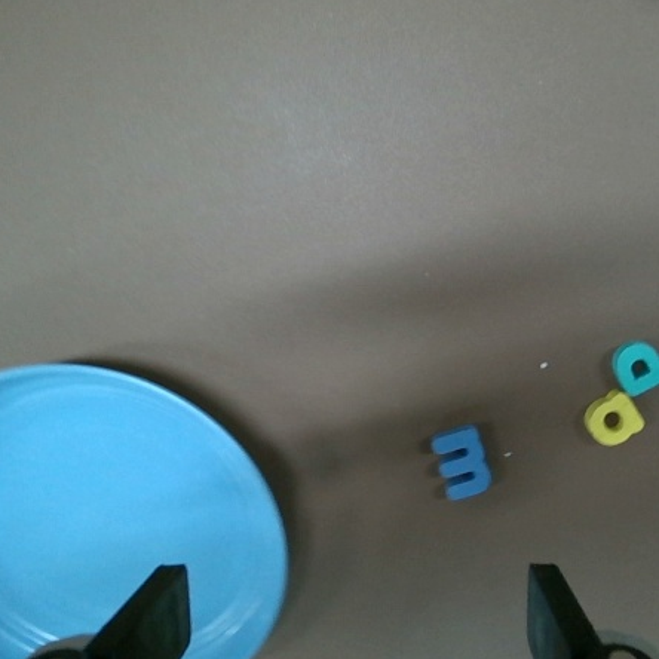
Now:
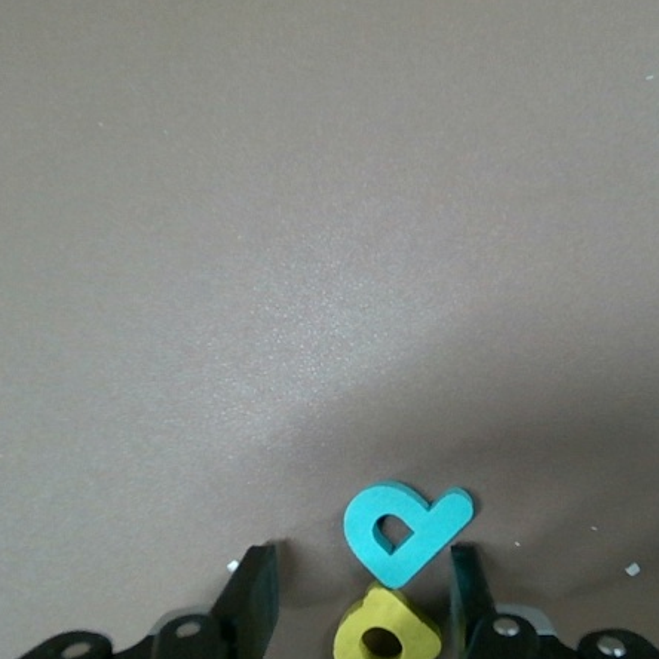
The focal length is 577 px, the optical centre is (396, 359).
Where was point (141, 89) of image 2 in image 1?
[573, 65]
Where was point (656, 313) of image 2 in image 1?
out of view
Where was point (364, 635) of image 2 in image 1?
[606, 416]
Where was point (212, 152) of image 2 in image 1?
[605, 123]
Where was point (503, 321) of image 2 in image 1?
out of view
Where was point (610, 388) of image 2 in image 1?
out of view
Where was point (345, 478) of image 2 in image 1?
[617, 334]
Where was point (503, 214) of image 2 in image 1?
out of view
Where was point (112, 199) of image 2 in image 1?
[534, 134]
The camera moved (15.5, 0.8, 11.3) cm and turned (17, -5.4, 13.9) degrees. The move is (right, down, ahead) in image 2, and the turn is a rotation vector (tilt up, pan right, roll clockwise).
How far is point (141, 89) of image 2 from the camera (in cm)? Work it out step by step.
Same point in image 1: (573, 65)
Lens distortion: small
Without the rotation = (573, 65) rotated by (-17, 5.4, -13.9) degrees = (561, 215)
Disparity in x = 561 - 141 = 420 px
Pixels from centre = 561 - 396 = 165 px
Depth = (focal length × move right - pixels from centre × move ahead) / disparity = (577 × 15.5 - 165 × 11.3) / 420 = (8943.5 - 1864.5) / 420 = 7079 / 420 = 16.9 cm
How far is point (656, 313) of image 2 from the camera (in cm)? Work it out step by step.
Same point in image 1: out of view, so can't triangulate
Depth ≈ 15.5 cm
